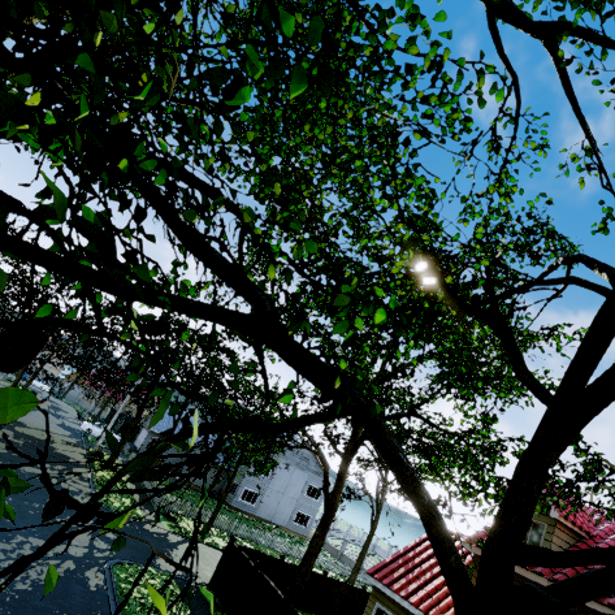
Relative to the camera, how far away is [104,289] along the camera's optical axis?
2.87m

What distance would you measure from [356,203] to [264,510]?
41520 millimetres

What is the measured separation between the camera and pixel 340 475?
1970 centimetres

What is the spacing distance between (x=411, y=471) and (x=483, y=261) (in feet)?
13.3

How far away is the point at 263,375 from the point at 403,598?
18474mm

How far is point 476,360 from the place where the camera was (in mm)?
10448

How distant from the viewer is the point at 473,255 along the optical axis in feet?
25.0

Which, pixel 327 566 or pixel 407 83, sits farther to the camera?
pixel 327 566

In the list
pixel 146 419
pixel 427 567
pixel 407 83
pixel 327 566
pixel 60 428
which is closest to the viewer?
pixel 407 83

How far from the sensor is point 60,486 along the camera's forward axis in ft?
75.0

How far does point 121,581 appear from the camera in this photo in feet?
48.4

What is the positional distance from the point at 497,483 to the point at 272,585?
9980 mm

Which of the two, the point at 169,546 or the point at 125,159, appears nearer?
the point at 125,159

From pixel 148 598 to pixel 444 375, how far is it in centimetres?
1325

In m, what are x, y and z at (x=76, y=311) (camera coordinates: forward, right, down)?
(4.32, -2.34, 0.07)

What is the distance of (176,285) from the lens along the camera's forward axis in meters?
8.79

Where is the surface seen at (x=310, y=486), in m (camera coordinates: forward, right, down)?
(44.79, 0.35, 20.15)

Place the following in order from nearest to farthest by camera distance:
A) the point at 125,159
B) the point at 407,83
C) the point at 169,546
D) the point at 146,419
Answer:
the point at 125,159 → the point at 407,83 → the point at 169,546 → the point at 146,419

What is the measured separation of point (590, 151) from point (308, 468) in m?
41.6

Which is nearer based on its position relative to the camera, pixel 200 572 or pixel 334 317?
pixel 334 317

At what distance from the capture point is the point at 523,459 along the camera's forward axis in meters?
5.87

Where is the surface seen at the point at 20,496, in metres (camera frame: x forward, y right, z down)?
(18.70, -12.99, 8.64)

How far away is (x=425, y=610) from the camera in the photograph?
587 inches
